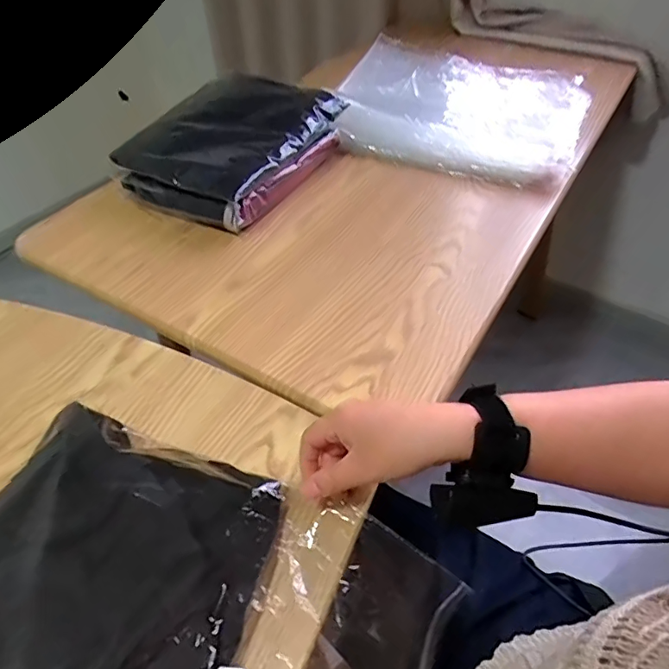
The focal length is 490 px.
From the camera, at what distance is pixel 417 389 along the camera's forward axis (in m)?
0.453

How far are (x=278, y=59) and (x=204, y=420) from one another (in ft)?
4.645

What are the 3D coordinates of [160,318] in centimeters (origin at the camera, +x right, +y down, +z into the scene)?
(-19.1, -1.7, 52.8)

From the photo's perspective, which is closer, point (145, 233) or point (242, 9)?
point (145, 233)

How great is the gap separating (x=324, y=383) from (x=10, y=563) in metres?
0.271

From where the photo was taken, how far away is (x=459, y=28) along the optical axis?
119.2 centimetres

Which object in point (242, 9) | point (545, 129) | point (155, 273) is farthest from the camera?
point (242, 9)

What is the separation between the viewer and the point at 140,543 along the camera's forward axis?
0.332 meters

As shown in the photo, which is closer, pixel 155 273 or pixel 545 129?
pixel 155 273

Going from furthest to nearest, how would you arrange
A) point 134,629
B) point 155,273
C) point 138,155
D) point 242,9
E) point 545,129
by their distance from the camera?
point 242,9
point 545,129
point 138,155
point 155,273
point 134,629

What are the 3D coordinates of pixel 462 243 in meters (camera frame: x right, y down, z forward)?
(0.161, -0.114, 0.615)

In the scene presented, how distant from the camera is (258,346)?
1.631 ft

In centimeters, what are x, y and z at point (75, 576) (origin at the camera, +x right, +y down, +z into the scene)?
(-17.0, 15.8, 31.4)

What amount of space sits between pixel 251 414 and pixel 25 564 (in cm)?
20.0

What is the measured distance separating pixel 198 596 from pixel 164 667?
51 millimetres

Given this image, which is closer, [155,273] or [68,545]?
[68,545]

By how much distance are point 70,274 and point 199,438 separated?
0.302 metres

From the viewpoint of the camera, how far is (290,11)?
1.400m

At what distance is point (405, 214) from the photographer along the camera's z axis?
2.197 feet

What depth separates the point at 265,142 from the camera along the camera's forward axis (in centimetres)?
63.3

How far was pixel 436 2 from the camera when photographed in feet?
3.915

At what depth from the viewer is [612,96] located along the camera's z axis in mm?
921

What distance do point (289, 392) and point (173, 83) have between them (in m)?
1.649
